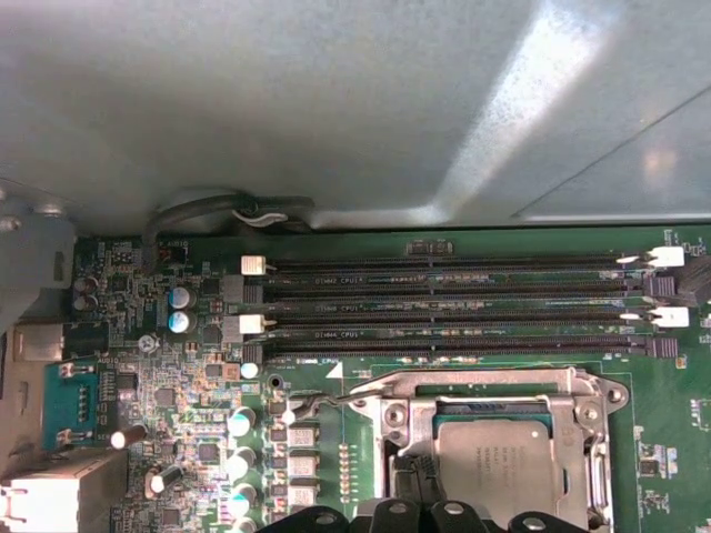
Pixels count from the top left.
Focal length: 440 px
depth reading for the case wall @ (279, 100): 7.5 centimetres
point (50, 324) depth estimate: 14.9 centimetres
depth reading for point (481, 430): 15.4 centimetres
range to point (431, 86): 7.0 centimetres
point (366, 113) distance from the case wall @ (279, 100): 1.6 centimetres
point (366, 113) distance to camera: 8.1 centimetres
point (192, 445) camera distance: 16.7 centimetres
